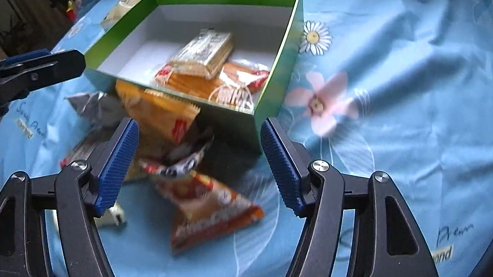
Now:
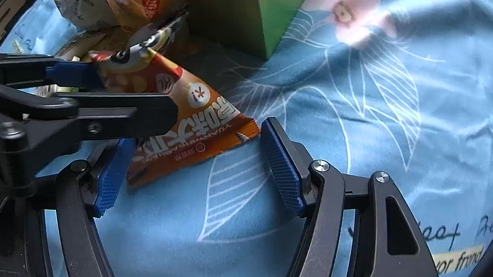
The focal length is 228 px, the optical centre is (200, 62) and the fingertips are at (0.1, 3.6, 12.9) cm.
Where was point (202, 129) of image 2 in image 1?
[226, 216]
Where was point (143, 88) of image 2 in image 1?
[185, 192]
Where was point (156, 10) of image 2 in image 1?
[183, 137]
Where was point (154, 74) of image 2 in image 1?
[194, 186]
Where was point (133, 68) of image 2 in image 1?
[178, 181]
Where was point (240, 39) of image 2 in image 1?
[241, 142]
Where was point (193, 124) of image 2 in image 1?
[220, 214]
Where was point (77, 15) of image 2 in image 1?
[97, 118]
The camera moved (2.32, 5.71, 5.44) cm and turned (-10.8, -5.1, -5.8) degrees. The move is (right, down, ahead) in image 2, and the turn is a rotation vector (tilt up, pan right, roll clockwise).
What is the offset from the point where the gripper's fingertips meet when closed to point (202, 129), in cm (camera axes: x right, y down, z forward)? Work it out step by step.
In image 1: (226, 216)
Lens distortion: too large to triangulate
Estimated depth: about 11.6 cm
Right of the camera: about 0.1 cm
Down from the camera: about 3.6 cm
From the fingertips = (right, down, depth) - fingertips = (0.1, 3.6, 11.6) - (0.1, 3.6, 12.9) = (0.0, 0.0, -1.3) cm
Is that point where the fingertips would close? yes
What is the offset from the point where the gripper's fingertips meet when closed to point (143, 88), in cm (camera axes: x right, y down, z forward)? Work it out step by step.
In image 1: (185, 192)
Lens distortion: too large to triangulate
Estimated depth: about 11.5 cm
Right of the camera = (x - centre x) * depth / focal length = (143 - 200) * 11.5 / 228 = -2.9 cm
Down from the camera = (y - centre y) * depth / focal length = (88 - 62) * 11.5 / 228 = 1.3 cm
From the fingertips = (right, down, depth) - fingertips = (-2.9, 1.3, 11.5) - (0.1, 3.6, 12.9) = (-3.0, -2.3, -1.4) cm
Is that point where the fingertips would close? no
